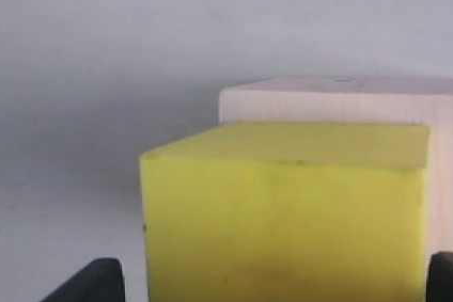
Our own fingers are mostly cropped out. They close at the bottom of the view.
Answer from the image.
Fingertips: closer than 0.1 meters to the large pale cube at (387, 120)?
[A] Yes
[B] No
A
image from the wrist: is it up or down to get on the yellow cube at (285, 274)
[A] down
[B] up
B
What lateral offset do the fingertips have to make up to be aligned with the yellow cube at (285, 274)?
0.002 meters right.
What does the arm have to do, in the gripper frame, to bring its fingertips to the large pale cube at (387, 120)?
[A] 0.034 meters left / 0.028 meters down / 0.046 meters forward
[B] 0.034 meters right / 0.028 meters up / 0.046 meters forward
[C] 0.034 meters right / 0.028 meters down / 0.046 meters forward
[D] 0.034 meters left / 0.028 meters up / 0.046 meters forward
B
